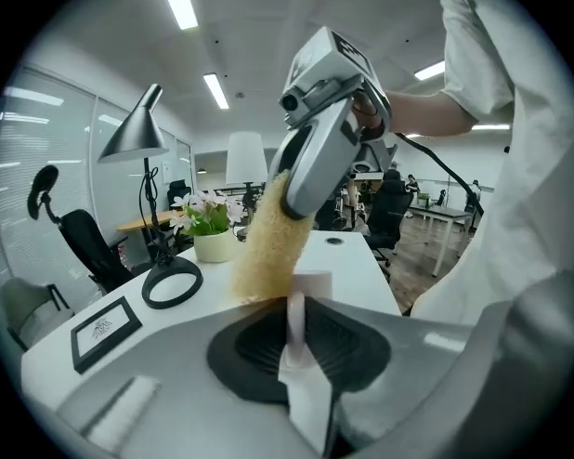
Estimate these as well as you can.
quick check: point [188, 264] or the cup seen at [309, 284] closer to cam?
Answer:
the cup seen at [309, 284]
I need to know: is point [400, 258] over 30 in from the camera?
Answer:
yes
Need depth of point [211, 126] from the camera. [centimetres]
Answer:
approx. 295.5 cm
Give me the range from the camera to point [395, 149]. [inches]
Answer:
approx. 5.3 in
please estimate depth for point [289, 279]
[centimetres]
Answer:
approx. 9.6 cm
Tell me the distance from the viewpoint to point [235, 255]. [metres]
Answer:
approx. 0.387 m
